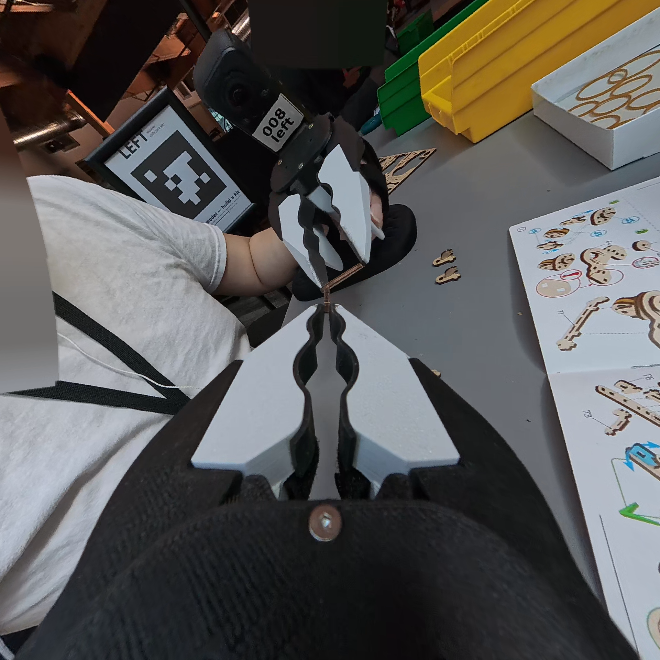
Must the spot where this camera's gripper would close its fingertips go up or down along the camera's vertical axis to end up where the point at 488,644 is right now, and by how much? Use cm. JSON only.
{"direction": "down", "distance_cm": 5.6}

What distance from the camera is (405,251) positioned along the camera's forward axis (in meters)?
0.31

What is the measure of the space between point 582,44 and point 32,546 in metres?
0.69

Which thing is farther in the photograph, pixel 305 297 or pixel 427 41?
pixel 427 41

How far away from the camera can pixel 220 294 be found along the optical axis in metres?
0.45

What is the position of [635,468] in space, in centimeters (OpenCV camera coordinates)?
(12.8, 5.8, 11.6)

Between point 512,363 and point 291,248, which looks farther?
point 291,248

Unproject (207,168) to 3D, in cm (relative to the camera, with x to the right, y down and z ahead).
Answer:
(-31.1, -41.0, 70.3)

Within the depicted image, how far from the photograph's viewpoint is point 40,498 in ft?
0.62

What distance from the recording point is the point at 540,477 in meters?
0.14

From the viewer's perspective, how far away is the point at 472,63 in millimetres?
317

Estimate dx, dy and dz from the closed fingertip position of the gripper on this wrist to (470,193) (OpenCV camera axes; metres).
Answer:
(0.163, -0.144, 0.165)

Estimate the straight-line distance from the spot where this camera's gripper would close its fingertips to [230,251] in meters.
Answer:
0.33

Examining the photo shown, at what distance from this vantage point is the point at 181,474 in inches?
2.43

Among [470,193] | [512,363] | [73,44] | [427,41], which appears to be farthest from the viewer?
[73,44]

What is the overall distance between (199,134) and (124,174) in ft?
0.65

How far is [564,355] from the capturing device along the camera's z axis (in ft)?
0.52

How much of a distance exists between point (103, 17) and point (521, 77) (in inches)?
238.90

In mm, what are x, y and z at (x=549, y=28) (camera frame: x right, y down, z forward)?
(237, -325, 299)

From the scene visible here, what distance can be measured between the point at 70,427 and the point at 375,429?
0.26 metres

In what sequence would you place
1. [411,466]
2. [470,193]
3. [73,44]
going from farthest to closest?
[73,44] > [470,193] > [411,466]

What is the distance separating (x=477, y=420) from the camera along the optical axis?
74mm

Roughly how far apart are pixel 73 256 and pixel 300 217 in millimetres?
243

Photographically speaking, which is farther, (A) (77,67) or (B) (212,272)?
(A) (77,67)

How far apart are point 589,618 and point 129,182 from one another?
34.27 inches

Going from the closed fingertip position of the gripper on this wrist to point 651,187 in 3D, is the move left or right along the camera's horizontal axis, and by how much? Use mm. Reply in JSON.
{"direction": "right", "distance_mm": 228}

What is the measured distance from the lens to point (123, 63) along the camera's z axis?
4.04 metres
